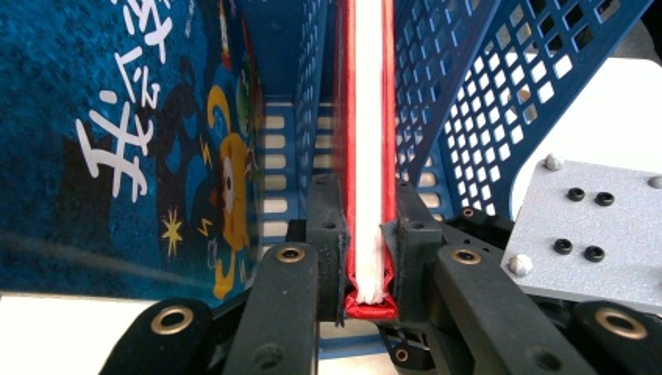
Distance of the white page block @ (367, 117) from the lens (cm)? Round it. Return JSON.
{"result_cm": 9}
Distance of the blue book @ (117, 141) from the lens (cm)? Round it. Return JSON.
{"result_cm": 10}
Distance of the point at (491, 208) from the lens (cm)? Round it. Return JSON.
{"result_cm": 30}
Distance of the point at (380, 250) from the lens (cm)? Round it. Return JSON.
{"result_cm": 9}
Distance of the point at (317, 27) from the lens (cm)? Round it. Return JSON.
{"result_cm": 18}
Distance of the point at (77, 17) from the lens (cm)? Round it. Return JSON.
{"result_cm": 8}
